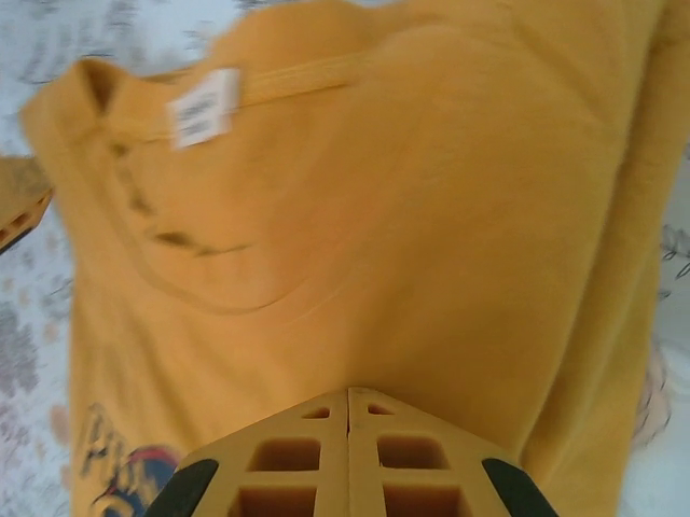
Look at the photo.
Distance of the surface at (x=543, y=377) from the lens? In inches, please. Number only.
3.5
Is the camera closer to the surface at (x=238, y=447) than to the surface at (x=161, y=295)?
Yes.
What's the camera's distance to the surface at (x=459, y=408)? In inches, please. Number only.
3.6
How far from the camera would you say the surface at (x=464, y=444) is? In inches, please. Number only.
2.7
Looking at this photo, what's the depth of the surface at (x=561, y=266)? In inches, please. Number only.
3.5
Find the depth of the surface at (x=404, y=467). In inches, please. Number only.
2.9
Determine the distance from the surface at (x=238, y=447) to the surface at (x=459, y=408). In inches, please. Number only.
1.9
